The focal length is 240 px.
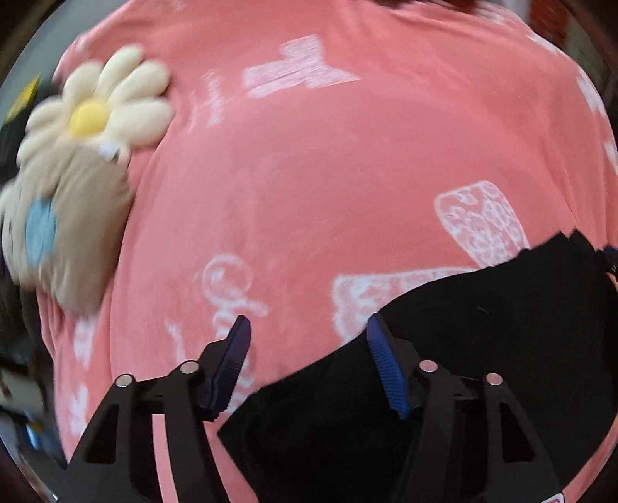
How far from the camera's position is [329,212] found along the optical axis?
195 millimetres

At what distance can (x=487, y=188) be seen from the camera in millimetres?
183

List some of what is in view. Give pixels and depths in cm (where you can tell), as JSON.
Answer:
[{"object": "beige cushion", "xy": [77, 231]}, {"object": "pink blanket", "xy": [309, 174], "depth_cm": 22.3}, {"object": "cream flower-shaped plush", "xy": [96, 104]}, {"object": "black garment", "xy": [502, 329], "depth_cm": 11.3}]

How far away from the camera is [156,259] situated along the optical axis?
0.739ft

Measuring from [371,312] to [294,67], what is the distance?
1.770 ft

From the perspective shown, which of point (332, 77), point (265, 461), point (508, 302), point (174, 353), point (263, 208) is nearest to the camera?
point (265, 461)

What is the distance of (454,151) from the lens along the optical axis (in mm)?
214

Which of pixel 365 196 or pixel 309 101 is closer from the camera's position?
pixel 365 196

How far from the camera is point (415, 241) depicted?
16.9 centimetres

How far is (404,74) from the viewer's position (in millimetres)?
356

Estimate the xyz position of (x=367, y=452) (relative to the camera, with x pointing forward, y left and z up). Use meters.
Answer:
(0.097, -0.032, -0.105)

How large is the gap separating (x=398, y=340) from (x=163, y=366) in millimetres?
193

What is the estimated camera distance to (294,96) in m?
0.346

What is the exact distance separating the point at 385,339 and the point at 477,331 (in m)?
0.076

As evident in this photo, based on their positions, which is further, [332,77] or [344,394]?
[332,77]

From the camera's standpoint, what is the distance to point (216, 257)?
0.201 meters

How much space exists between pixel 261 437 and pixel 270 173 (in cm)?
23.0

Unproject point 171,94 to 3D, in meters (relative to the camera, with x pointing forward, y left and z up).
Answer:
(0.440, 0.363, 0.433)
